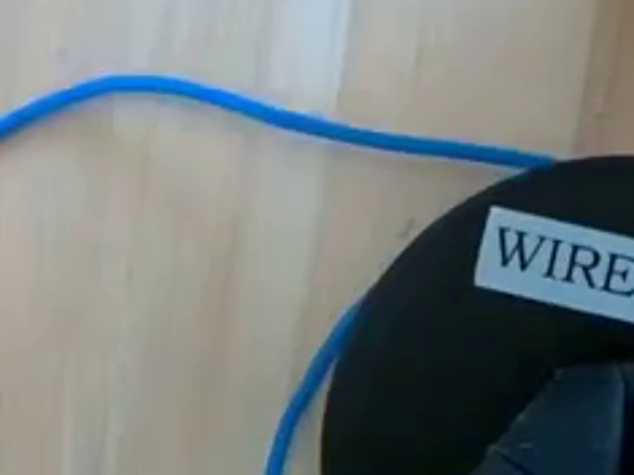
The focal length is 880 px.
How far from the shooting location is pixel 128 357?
13.1 centimetres

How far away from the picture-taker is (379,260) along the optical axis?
0.124m

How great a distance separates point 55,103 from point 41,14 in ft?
0.045

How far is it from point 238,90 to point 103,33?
22 mm

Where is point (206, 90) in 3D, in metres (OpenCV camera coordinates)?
(-0.015, -0.021, 0.133)

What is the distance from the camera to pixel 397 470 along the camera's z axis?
102mm

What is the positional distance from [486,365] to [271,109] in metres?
0.052

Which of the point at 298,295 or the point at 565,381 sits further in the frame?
the point at 298,295

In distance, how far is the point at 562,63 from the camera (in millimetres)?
122

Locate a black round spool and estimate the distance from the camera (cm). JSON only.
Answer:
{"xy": [600, 333], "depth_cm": 9.1}

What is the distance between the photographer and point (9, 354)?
0.135 meters

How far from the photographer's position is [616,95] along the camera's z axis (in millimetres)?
120

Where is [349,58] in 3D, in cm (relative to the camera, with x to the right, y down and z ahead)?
(0.5, -2.6, 12.9)

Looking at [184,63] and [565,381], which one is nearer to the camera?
[565,381]

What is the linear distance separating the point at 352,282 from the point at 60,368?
43mm

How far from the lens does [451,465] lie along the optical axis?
0.330 feet

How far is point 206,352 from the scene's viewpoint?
128 millimetres

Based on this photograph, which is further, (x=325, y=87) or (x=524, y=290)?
(x=325, y=87)
